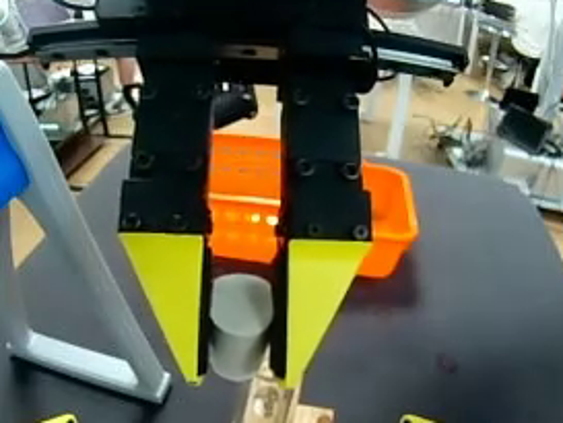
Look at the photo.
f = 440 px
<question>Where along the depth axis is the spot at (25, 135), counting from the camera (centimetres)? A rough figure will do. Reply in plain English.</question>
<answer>Around 21 centimetres.</answer>
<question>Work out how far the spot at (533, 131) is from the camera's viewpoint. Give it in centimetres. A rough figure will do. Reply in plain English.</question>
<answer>194 centimetres.</answer>
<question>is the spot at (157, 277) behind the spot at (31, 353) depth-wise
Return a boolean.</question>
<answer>False</answer>
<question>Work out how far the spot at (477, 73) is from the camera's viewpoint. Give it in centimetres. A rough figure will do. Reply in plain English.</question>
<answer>Roughly 422 centimetres from the viewpoint.</answer>
